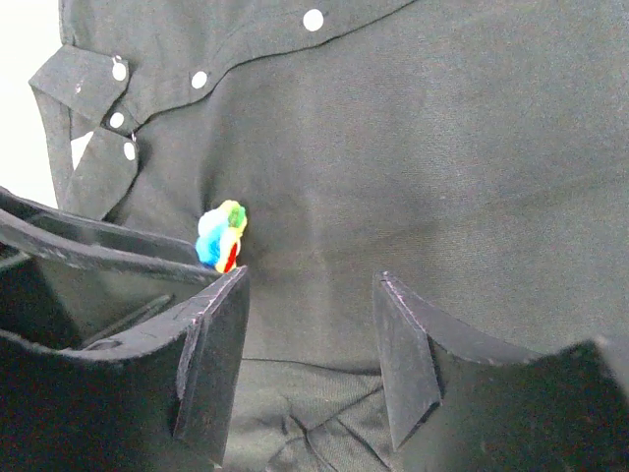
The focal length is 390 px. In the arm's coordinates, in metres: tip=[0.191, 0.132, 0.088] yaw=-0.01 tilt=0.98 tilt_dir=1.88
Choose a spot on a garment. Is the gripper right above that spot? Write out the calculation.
Garment: at (435, 142)
Where the gripper would land: (366, 272)
Offset right in the picture ~ 0.037 m
Offset up in the picture ~ 0.068 m
Picture right, in the arm's axes = (cos(yaw), sin(yaw)) = (cos(-0.01), sin(-0.01)) = (1.000, -0.010)
Picture up, in the arm's axes = (-sin(yaw), cos(yaw)) = (0.010, 1.000)
Move = offset right * picture right + offset up * picture up = 0.037 * (1.000, -0.010) + 0.068 * (0.010, 1.000) = (0.038, 0.068) m
Target = tip + move = (0.191, 0.132) + (0.038, 0.068) = (0.229, 0.200) m
Length of the move = sqrt(0.038**2 + 0.068**2) = 0.078 m
Lined up (within 0.02 m)? 0.078 >= 0.02, so no
